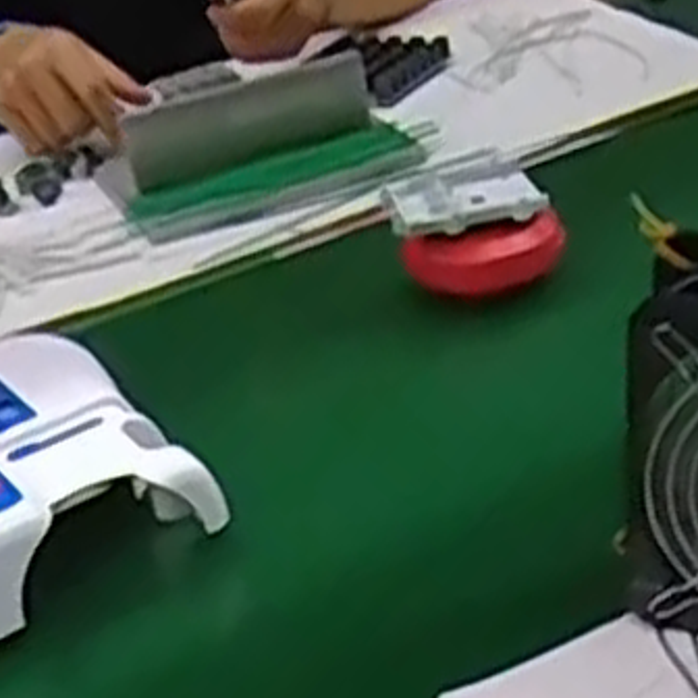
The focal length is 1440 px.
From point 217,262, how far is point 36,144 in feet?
0.825

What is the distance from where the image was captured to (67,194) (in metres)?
1.020

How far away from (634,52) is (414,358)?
384 millimetres

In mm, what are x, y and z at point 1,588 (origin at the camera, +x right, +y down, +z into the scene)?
(-142, 99, 599)

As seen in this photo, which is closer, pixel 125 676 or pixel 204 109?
pixel 125 676

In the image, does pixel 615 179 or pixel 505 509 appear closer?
pixel 505 509

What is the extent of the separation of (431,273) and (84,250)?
242 mm

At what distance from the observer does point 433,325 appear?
820 mm

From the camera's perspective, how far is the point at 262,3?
40.74 inches

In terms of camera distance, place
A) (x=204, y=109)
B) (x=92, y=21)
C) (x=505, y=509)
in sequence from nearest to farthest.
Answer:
(x=505, y=509) < (x=204, y=109) < (x=92, y=21)

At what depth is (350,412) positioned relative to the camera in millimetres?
827

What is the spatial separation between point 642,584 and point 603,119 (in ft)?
1.644

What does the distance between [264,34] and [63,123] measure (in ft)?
0.504

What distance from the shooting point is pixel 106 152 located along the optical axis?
1043 mm

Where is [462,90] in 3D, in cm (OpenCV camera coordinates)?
(8.4, -19.0, 108.2)

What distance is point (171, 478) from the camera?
63.5 cm

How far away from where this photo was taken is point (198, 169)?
1001 mm

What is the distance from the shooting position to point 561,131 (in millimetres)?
976

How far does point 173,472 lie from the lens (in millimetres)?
636

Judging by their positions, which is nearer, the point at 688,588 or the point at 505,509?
the point at 688,588

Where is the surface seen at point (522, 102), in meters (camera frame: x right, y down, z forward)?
(0.123, -0.174, 1.036)

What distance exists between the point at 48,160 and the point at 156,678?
1.552 ft

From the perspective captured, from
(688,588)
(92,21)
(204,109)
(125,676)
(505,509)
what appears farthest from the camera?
(92,21)
